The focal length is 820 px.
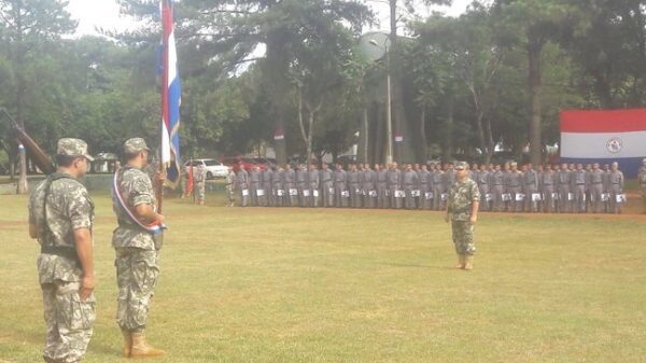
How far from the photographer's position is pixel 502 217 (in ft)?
77.8

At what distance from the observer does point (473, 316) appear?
856 centimetres

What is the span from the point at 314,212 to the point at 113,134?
119 ft

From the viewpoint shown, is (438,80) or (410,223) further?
(438,80)

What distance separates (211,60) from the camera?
35094 mm

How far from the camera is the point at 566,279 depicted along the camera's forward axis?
37.2ft

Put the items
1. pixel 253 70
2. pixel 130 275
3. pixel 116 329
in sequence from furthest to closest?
pixel 253 70
pixel 116 329
pixel 130 275

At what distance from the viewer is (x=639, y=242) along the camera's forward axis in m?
16.7

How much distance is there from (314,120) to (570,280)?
38262 mm

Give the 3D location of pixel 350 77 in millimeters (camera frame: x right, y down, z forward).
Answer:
(1229, -4677, 36500)

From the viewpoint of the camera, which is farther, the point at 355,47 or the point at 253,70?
the point at 253,70

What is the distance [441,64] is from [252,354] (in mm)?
28692

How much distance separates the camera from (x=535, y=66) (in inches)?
1201

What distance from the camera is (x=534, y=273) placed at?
39.4ft

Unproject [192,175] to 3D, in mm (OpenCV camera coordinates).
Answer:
(-5552, -274, 34594)

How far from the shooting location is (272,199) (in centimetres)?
2988

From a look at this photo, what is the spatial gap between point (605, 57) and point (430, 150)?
21.2 meters

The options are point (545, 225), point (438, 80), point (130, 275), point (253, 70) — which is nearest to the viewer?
point (130, 275)

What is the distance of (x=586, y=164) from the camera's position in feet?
89.9

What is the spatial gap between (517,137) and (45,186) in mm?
46340

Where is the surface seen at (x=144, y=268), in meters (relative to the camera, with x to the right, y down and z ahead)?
(-1.51, 0.74, 6.93)

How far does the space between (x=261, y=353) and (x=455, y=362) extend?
5.41ft

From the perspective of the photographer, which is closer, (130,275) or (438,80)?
(130,275)
